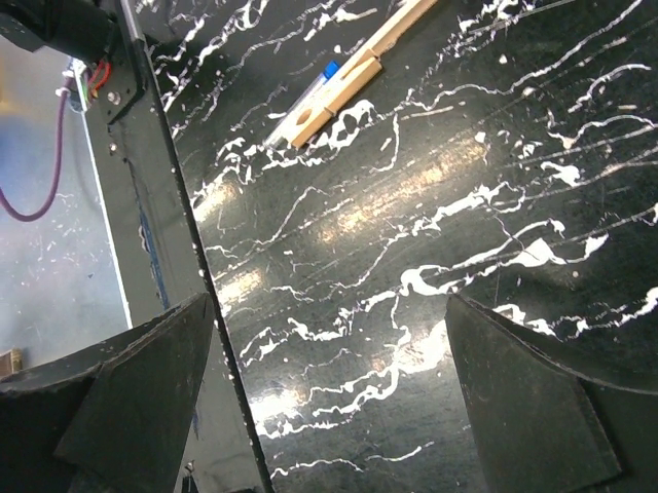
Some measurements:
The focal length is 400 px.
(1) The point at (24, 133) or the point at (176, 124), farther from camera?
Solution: The point at (24, 133)
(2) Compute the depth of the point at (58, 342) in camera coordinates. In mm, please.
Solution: Approximately 510 mm
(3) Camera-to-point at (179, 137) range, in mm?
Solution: Approximately 406 mm
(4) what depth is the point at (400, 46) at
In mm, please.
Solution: Approximately 283 mm
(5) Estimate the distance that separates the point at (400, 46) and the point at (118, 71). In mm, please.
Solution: Approximately 342 mm
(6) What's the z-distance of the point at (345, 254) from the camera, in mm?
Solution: Approximately 299 mm
